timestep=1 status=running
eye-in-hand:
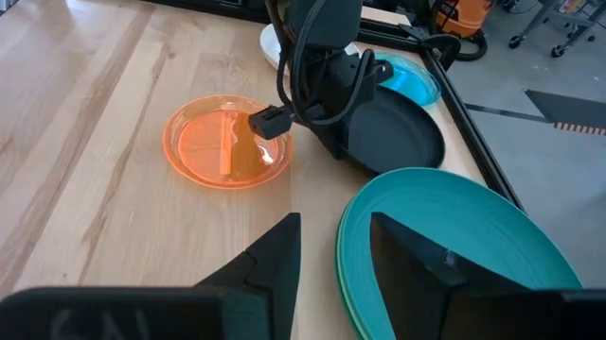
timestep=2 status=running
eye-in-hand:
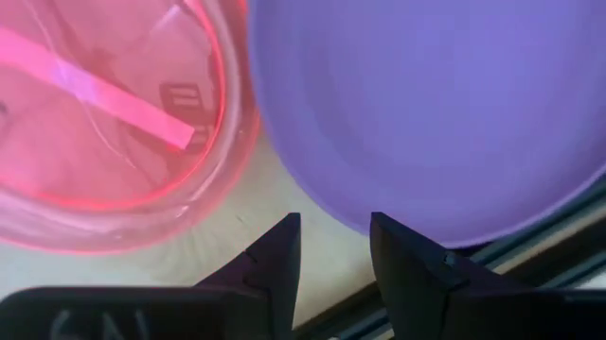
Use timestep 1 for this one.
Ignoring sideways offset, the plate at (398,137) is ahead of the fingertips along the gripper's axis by 35.7 centimeters.
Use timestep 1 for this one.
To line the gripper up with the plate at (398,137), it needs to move 13.0 centimeters right.
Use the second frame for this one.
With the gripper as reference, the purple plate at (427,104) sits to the right.
